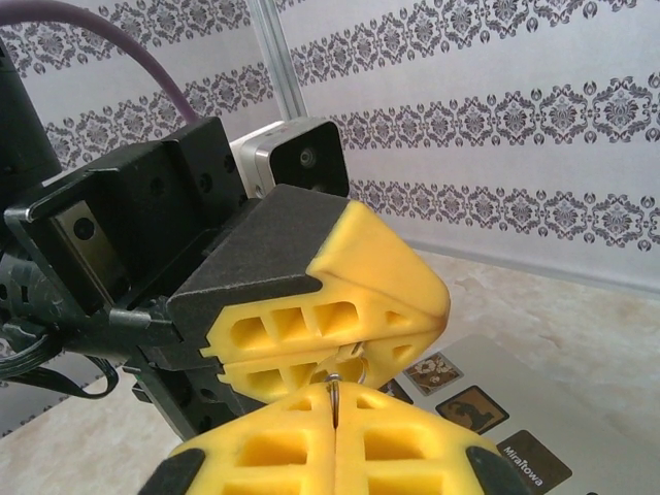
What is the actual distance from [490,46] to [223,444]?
22.81 inches

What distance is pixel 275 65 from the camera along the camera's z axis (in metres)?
0.798

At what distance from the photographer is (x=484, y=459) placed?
0.200ft

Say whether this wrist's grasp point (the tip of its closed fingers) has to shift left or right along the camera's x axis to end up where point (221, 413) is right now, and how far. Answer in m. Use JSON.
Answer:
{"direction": "left", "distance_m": 0.039}

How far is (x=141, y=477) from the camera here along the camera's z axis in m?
0.436

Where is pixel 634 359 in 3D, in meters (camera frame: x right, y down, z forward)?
(0.300, 0.106, 0.396)

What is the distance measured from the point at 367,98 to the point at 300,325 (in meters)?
0.667

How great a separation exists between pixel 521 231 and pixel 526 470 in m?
0.419

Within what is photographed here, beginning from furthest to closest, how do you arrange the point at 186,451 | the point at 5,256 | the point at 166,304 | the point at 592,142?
the point at 592,142 > the point at 5,256 > the point at 166,304 > the point at 186,451

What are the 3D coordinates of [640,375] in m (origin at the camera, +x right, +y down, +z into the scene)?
(0.293, 0.117, 0.378)

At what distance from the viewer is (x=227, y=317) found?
100mm

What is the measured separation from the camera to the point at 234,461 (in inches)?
2.46

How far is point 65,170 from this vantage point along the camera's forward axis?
626 millimetres

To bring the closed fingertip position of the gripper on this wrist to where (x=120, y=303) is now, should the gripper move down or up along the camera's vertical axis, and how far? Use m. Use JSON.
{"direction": "up", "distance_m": 0.021}

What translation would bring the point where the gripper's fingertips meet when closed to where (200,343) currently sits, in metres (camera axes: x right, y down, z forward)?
(-0.034, -0.011, 0.012)

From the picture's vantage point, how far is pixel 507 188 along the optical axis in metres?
0.585

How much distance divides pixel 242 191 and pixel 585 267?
0.548 metres

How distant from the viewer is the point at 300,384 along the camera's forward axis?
0.114 metres

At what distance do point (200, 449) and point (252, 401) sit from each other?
0.190 ft

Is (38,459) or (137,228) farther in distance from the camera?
(38,459)

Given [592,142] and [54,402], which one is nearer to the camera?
[592,142]

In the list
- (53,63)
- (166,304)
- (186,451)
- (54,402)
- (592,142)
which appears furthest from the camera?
(54,402)

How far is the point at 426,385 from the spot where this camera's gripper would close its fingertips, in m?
0.261

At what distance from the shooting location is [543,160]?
0.527 metres

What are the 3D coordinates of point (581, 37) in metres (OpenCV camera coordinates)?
(0.273, -0.233, 0.436)

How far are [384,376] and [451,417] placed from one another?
217mm

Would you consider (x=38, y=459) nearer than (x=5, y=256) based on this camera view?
No
